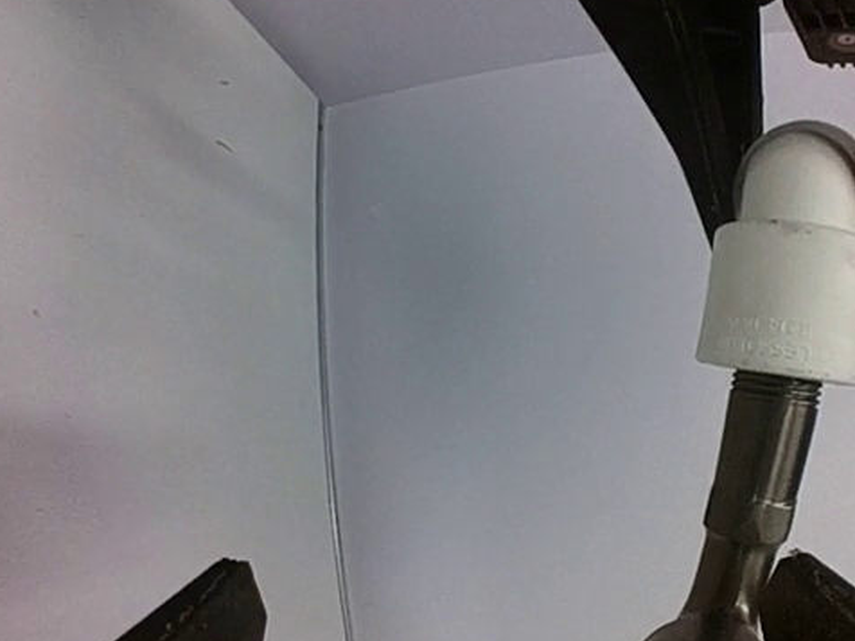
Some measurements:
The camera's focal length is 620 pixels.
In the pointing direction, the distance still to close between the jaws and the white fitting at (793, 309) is 3.2 centimetres.
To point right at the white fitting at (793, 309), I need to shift 5.0 centimetres right and 3.7 centimetres up.
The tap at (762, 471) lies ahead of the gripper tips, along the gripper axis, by 2.0 centimetres.
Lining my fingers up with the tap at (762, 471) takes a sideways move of 4.6 centimetres right.
